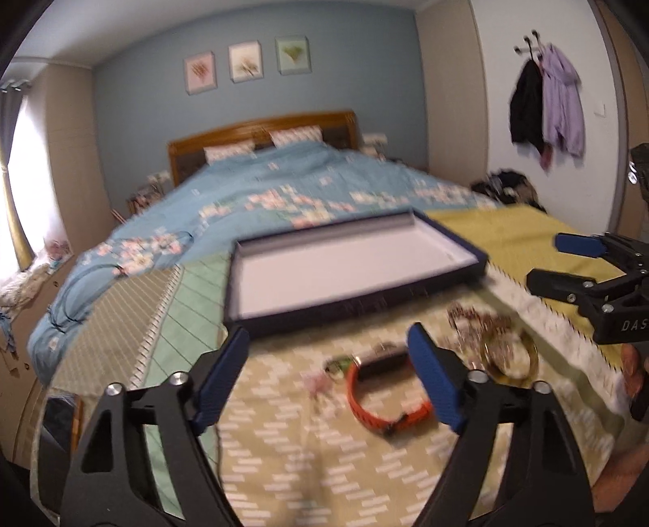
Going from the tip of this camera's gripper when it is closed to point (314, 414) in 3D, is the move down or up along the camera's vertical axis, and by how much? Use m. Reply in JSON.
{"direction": "down", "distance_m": 0.074}

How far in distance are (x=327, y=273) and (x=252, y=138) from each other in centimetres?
214.6

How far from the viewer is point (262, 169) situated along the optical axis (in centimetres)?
155.9

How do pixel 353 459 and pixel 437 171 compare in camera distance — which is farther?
pixel 437 171

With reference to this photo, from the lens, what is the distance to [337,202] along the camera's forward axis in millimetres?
878

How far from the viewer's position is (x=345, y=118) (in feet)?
6.894

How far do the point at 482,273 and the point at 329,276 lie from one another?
0.624 feet

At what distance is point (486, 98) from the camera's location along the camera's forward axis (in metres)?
1.402

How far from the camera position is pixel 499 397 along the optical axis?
55mm

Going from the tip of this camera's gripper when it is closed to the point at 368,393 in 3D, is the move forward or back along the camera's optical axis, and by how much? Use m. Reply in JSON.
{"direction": "forward", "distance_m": 0.035}

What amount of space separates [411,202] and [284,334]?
75.2 cm

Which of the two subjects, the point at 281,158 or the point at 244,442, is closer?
the point at 244,442

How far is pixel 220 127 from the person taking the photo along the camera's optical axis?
6.412 ft

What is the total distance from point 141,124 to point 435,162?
123.50 inches

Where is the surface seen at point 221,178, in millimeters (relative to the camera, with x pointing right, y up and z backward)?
(-723, 566, -1530)

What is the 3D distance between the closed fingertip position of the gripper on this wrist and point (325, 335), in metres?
0.098

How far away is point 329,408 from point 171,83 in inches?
109.02

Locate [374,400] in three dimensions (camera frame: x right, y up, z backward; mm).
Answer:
(34, -101, -159)

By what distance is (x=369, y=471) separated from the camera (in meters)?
0.111

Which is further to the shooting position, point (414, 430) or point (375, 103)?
point (375, 103)

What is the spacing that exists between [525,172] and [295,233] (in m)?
1.861

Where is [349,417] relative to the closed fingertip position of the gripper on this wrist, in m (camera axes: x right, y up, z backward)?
(0.016, -0.074, -0.018)

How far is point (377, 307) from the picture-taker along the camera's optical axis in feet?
0.771

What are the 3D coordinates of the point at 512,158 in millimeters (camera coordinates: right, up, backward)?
(1409, 781, -1394)

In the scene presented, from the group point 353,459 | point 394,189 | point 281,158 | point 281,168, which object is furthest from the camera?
point 281,158

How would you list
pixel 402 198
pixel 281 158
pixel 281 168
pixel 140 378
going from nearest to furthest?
pixel 140 378 < pixel 402 198 < pixel 281 168 < pixel 281 158

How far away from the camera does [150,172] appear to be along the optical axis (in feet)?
6.426
